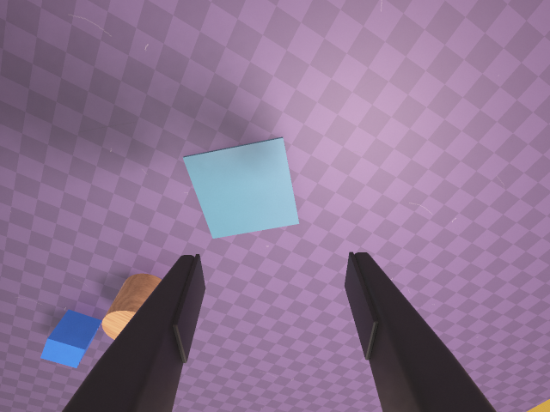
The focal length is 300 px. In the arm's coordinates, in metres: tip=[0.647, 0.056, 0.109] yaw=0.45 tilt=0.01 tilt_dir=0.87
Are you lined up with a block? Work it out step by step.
Block: pixel (70, 339)
Spot straight below the gripper: (272, 172)
Error right in the picture ≈ -0.162 m
Error up in the picture ≈ -0.131 m
Picture right, in the arm's axes = (cos(yaw), sin(yaw)) = (cos(0.45), sin(0.45)) = (0.900, 0.435)
Picture up, in the arm's axes = (-sin(yaw), cos(yaw)) = (-0.435, 0.900)
Move = error right × picture right + error up × picture up = -0.162 × (0.900, 0.435) + (-0.131) × (-0.435, 0.900) = (-0.089, -0.188) m
Goal = tip + move = (0.647, 0.056) + (-0.089, -0.188) = (0.558, -0.132) m
Length of the move = √((-0.089)² + (-0.188)²) = 0.208 m
Lined up (within 0.02 m)? 0.208 ≥ 0.02, so no
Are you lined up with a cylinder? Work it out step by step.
Cylinder: pixel (128, 302)
Spot straight below the gripper: (272, 172)
Error right in the picture ≈ -0.102 m
Error up in the picture ≈ -0.085 m
Picture right, in the arm's axes = (cos(yaw), sin(yaw)) = (cos(0.45), sin(0.45)) = (0.900, 0.435)
Picture up, in the arm's axes = (-sin(yaw), cos(yaw)) = (-0.435, 0.900)
Move = error right × picture right + error up × picture up = -0.102 × (0.900, 0.435) + (-0.085) × (-0.435, 0.900) = (-0.055, -0.121) m
Goal = tip + move = (0.647, 0.056) + (-0.055, -0.121) = (0.592, -0.065) m
Length of the move = √((-0.055)² + (-0.121)²) = 0.133 m
Lined up (within 0.02 m)? 0.133 ≥ 0.02, so no
